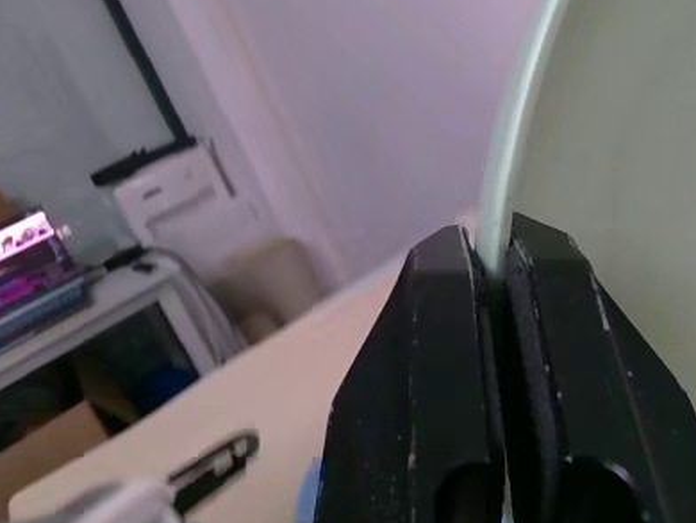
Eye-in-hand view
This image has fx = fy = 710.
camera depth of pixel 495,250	8.3 cm.
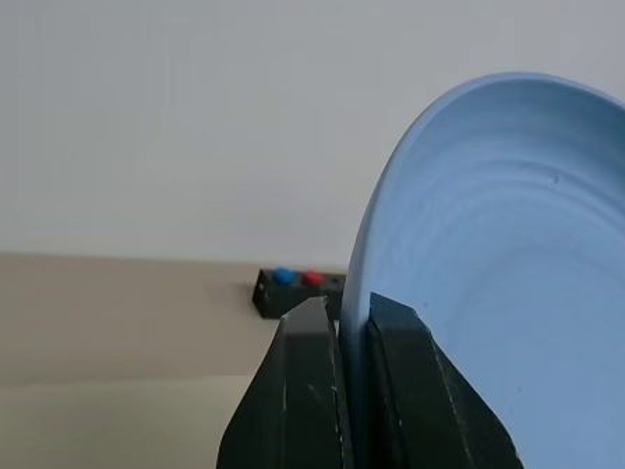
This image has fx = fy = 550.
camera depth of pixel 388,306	8.3 cm.
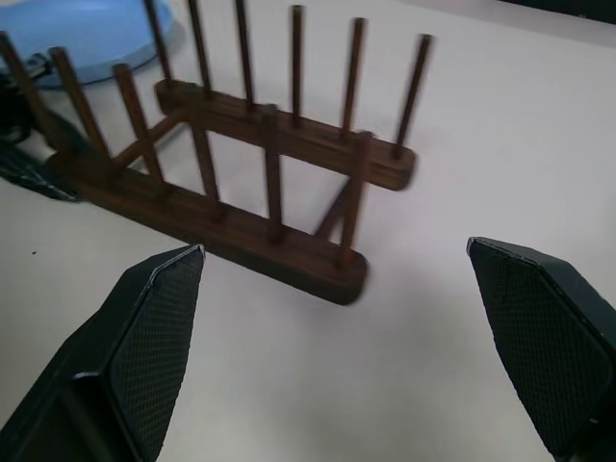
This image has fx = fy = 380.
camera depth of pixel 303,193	25.2 cm.
